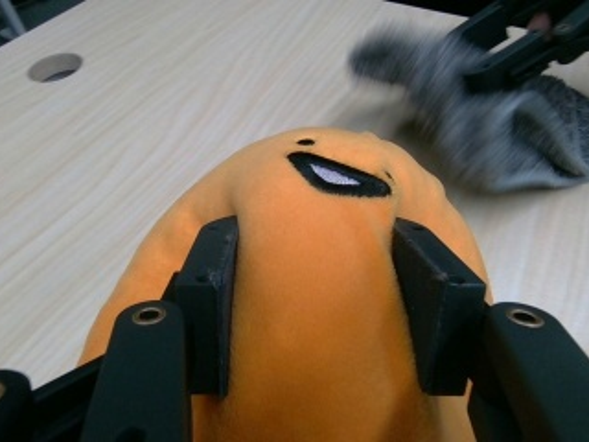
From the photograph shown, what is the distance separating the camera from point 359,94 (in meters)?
0.317

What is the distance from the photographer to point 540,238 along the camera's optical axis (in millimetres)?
230

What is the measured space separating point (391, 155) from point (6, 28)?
2256mm

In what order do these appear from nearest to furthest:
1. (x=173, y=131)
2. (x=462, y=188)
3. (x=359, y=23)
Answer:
(x=462, y=188) < (x=173, y=131) < (x=359, y=23)

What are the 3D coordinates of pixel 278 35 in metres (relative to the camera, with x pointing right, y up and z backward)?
(-0.015, 0.176, -0.376)

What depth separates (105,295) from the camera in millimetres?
211

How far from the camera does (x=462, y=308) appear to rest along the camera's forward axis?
7.4 centimetres

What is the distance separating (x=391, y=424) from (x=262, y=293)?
0.036m

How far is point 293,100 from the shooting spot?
0.314 meters

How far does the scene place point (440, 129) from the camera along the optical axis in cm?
24.0

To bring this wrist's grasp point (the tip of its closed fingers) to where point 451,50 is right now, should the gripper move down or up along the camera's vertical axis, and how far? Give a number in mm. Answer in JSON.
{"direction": "up", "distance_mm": 104}

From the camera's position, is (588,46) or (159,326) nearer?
(159,326)

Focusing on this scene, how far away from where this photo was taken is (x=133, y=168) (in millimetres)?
271

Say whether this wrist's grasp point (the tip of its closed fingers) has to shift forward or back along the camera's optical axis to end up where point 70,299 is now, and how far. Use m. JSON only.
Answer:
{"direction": "forward", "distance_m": 0.097}

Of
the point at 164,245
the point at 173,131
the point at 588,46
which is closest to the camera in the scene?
the point at 164,245

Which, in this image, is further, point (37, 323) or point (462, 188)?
point (462, 188)

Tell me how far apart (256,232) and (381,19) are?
0.373 meters

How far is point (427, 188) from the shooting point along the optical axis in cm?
13.3

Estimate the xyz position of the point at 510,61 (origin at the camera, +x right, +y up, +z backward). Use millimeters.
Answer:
(111, 82, -210)

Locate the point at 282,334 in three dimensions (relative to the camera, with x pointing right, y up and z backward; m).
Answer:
(-0.003, -0.023, -0.082)

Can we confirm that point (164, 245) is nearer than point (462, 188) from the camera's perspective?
Yes

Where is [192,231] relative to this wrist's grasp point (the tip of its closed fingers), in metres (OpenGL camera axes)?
(-0.035, 0.003, -0.003)

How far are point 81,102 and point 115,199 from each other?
12.3 centimetres

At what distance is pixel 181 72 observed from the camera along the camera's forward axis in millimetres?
343

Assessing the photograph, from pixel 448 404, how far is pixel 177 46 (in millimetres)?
377

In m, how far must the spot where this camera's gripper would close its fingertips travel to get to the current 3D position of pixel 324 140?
0.037

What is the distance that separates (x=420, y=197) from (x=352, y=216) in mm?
40
